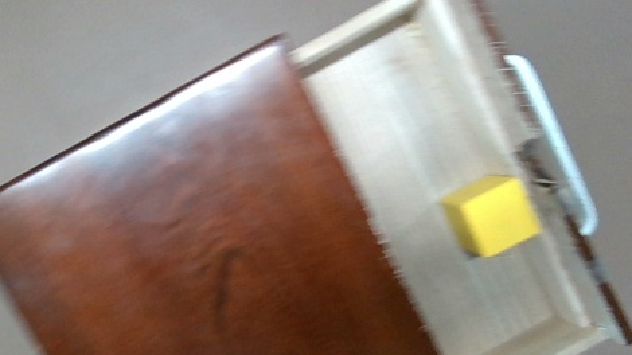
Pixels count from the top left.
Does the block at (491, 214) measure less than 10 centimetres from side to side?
yes
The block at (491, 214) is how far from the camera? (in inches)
It's 16.0 inches away.
